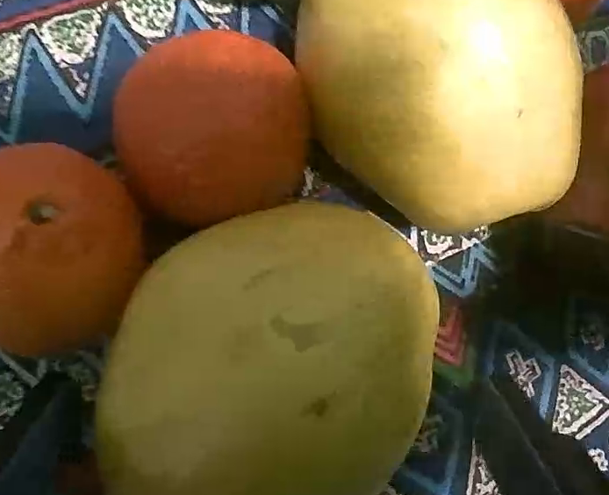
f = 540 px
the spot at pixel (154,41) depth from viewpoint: 14.3 centimeters
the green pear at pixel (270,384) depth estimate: 7.8 centimeters
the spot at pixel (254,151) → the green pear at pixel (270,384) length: 5.0 centimeters
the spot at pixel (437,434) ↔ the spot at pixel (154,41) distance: 13.7 centimeters
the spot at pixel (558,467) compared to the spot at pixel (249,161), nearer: the spot at pixel (558,467)
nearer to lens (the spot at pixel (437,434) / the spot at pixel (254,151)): the spot at pixel (254,151)
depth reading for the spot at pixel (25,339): 9.5 centimeters
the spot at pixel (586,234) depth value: 11.8 centimeters
